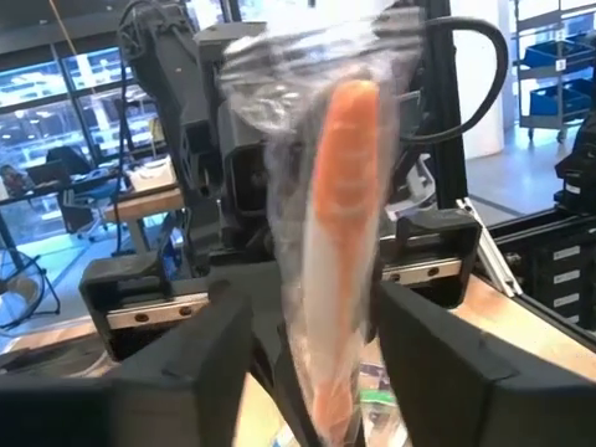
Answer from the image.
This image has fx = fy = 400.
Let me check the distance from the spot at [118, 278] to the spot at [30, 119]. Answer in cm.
Just about 455.9 cm.
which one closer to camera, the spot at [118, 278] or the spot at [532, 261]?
That's the spot at [118, 278].
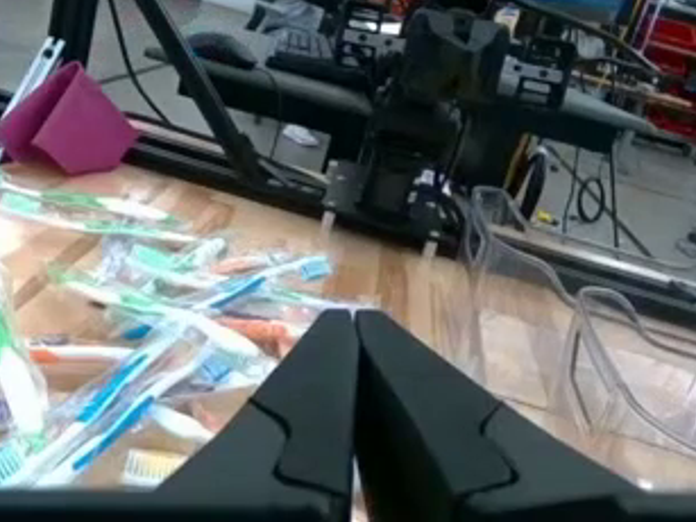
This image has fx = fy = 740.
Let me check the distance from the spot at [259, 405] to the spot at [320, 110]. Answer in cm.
Just about 107.3 cm.
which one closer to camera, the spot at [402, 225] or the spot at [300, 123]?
That's the spot at [402, 225].
